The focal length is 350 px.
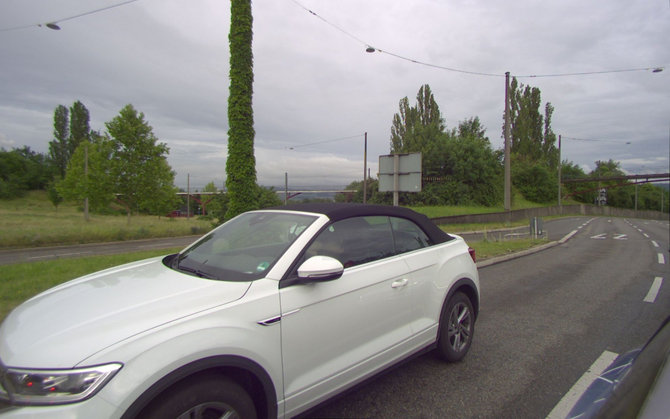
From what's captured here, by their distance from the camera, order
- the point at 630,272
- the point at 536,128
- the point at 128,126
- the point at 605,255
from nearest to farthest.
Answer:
the point at 630,272 → the point at 605,255 → the point at 128,126 → the point at 536,128

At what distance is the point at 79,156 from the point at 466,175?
5306cm

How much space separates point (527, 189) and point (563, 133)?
1366 centimetres

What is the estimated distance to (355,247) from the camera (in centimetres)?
430

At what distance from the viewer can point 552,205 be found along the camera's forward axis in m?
45.4

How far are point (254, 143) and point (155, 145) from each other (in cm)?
2004

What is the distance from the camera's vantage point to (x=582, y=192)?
72162mm

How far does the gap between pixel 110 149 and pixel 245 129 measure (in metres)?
19.4

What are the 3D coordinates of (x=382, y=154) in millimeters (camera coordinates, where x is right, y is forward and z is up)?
(2220, 14809, 2102)

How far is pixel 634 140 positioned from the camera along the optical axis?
46.9 metres

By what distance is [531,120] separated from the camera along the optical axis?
68.4m

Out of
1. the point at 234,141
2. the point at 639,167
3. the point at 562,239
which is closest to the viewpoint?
the point at 234,141

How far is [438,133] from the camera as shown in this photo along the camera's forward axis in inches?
1374

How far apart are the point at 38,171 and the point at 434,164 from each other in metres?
87.5

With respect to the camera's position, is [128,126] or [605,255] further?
[128,126]

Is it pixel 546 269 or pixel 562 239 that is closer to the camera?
pixel 546 269

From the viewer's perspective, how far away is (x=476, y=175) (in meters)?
32.2

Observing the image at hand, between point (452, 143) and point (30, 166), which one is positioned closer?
point (452, 143)

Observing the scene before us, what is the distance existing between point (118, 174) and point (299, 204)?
30554 millimetres

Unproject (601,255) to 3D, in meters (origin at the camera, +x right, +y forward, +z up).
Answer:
(8.64, 11.04, -1.52)

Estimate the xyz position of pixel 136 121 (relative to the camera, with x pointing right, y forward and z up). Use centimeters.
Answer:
(-1656, 2952, 690)

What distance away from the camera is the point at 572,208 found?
2217 inches

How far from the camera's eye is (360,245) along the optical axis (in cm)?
406
